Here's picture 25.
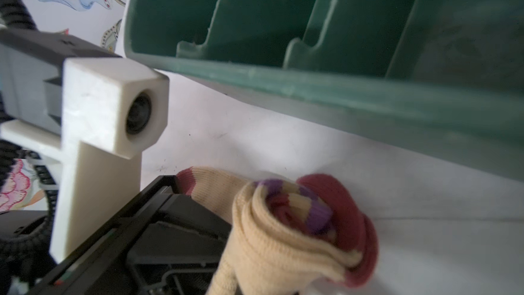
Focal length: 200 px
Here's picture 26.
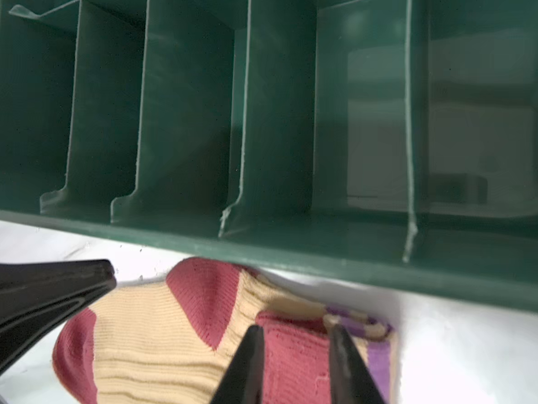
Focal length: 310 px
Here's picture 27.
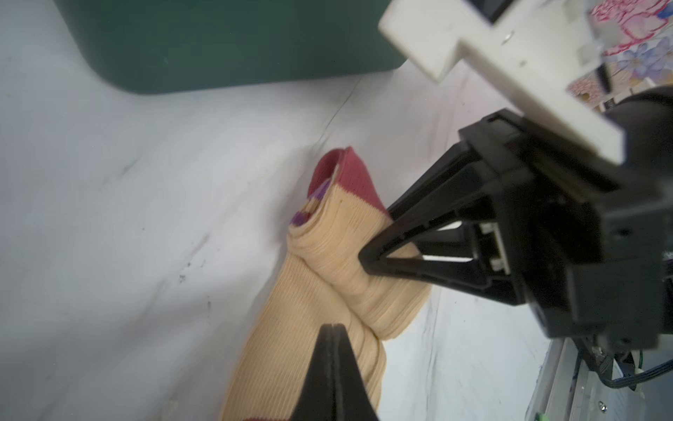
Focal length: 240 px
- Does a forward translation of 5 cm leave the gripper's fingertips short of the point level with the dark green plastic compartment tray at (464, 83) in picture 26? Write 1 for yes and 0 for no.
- 1
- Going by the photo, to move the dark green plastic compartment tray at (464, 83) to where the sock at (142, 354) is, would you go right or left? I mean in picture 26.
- Left
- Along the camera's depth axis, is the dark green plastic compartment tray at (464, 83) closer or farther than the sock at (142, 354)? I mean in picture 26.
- Closer
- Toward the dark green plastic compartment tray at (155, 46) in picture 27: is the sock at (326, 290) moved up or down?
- Up
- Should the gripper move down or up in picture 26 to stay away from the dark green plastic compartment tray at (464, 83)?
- Down
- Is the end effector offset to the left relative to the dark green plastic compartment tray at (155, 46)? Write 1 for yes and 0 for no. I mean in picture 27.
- 0
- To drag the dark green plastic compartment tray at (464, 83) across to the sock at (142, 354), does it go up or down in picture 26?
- Down
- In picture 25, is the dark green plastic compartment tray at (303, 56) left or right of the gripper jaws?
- Right
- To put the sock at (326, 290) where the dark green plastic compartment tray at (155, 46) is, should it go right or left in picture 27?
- Left
